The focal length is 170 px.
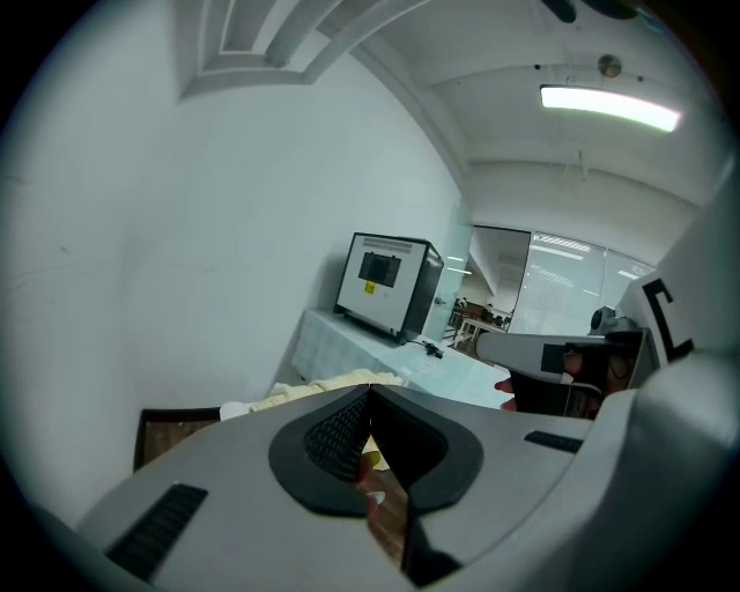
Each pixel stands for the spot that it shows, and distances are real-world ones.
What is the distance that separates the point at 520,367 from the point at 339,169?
1.14 m

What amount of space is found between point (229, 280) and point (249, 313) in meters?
0.19

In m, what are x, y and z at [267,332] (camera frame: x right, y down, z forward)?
(-0.544, 0.191, 0.863)

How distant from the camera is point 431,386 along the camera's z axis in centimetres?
50.6

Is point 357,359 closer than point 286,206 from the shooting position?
Yes

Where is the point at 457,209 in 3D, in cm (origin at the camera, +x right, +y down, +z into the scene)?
(116.3, -114.4, 199.2)

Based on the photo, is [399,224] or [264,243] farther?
[399,224]

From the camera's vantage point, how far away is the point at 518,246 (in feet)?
7.44

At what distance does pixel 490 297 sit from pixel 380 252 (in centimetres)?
333.9

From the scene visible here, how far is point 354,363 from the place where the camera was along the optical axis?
2.231 ft

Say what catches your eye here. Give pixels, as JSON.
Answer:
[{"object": "clothing", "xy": [331, 386]}]

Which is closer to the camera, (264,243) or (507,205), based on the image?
(264,243)

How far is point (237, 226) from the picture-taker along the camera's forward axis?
63.9cm

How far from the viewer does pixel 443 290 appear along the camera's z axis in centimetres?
211.2

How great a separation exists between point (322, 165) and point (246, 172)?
15.54 inches

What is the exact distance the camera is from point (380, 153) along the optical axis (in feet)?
3.34

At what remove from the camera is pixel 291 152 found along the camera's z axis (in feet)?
2.22

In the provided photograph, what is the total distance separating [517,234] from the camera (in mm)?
2101
